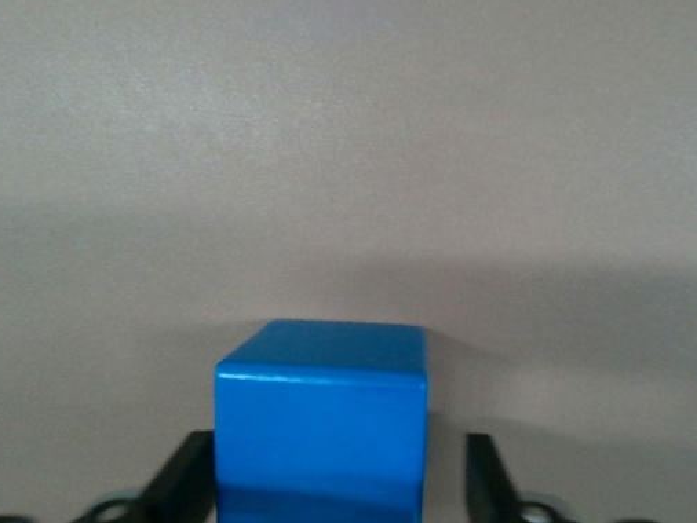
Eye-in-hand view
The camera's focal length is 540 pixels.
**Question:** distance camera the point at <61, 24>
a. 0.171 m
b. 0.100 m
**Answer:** a

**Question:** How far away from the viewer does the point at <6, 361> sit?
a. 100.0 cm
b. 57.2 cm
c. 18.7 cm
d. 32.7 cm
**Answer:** c

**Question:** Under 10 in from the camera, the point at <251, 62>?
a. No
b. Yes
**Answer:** b

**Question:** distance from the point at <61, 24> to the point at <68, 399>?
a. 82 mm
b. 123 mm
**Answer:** b

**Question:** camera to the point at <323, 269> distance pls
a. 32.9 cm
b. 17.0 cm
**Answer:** b

